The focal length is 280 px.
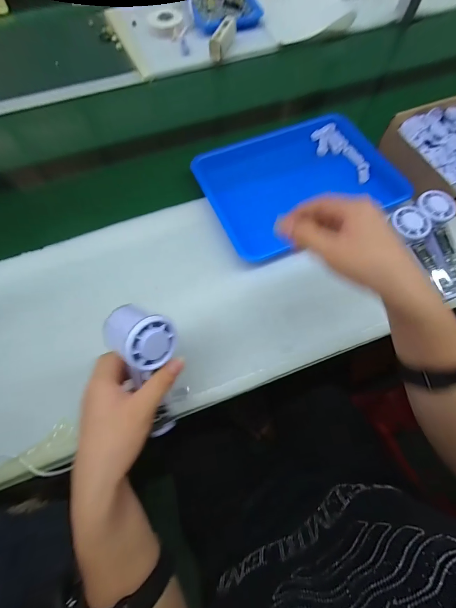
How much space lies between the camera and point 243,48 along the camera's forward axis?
717 mm

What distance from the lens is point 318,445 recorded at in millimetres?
743

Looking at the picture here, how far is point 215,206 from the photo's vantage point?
490mm

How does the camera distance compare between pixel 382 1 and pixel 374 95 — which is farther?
pixel 374 95

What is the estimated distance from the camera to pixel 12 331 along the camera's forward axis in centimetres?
43.4

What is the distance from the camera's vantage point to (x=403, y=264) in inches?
9.86

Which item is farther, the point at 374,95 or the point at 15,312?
the point at 374,95

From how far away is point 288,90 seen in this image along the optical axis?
2.938 ft

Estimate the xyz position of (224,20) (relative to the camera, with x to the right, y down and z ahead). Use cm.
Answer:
(-0.9, -70.0, 70.1)

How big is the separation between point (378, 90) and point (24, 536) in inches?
59.94

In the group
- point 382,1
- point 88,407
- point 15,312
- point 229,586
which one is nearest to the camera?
point 88,407

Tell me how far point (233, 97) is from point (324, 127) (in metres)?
0.410

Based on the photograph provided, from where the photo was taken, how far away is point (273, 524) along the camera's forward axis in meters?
0.698

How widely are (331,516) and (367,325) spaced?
24.4cm

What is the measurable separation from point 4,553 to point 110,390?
0.350m

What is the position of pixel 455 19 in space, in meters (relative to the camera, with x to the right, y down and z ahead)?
(0.634, -0.791, 0.783)

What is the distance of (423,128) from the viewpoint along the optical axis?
50.9cm

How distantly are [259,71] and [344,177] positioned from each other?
1.717ft

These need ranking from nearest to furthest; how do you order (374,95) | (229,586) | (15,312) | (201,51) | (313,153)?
(229,586)
(15,312)
(313,153)
(201,51)
(374,95)

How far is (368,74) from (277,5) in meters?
0.339

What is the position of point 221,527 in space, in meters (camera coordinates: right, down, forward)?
(-0.014, 0.515, 0.654)

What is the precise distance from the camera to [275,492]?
29.05 inches

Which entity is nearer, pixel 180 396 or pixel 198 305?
pixel 180 396
